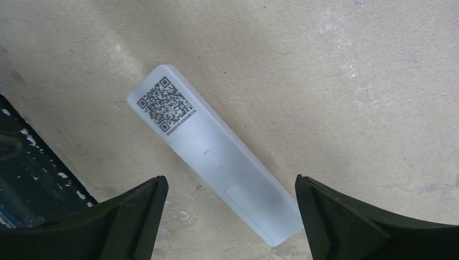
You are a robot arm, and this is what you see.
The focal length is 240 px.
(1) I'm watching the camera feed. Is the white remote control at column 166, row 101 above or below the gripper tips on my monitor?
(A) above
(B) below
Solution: (A)
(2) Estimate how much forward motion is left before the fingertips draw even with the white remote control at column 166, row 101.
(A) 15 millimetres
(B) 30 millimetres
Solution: (B)
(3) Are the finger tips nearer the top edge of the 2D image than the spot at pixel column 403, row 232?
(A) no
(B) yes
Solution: (B)
